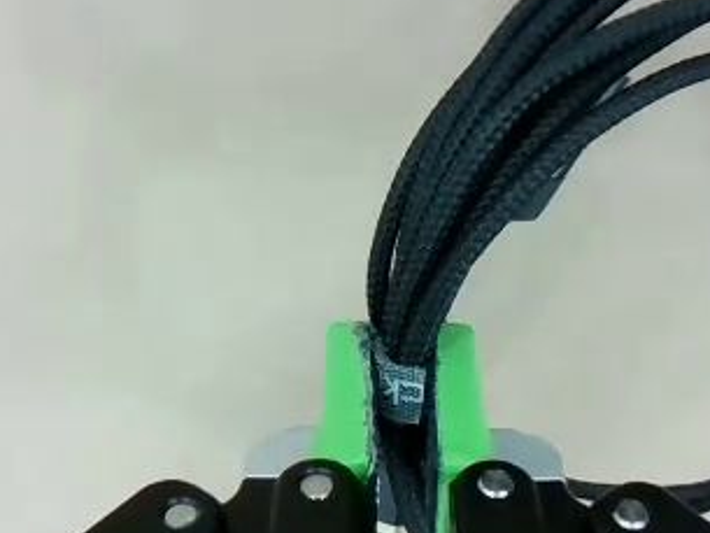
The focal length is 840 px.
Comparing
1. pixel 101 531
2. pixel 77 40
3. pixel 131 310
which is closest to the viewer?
pixel 101 531

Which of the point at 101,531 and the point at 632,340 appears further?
the point at 632,340

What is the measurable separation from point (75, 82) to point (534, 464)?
190 mm

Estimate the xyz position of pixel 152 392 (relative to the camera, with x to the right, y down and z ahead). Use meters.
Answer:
(-0.074, 0.046, 0.300)

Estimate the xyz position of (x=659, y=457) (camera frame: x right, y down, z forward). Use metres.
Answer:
(0.122, 0.077, 0.318)

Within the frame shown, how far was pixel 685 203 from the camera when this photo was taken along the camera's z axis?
0.267 metres

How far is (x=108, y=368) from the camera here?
29.5 centimetres

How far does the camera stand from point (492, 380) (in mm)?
298

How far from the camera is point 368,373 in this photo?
0.463 feet

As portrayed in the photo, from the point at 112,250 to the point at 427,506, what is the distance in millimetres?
159

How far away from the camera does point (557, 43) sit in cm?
12.6

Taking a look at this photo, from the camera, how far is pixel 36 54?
242 mm

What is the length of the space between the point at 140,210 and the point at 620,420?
0.192 m

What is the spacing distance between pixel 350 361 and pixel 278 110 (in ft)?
0.428

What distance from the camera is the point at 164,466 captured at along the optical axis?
31.6 cm

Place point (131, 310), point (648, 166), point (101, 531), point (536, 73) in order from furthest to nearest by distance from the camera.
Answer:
1. point (131, 310)
2. point (648, 166)
3. point (536, 73)
4. point (101, 531)

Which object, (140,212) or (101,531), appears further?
(140,212)

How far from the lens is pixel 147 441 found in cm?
31.0

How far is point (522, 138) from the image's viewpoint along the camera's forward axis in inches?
5.14

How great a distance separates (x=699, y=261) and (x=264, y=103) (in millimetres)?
158

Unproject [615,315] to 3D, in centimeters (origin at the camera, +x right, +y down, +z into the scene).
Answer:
(9.2, 1.8, 28.7)

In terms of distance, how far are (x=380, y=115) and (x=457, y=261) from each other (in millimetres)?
127

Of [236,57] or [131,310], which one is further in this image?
[131,310]
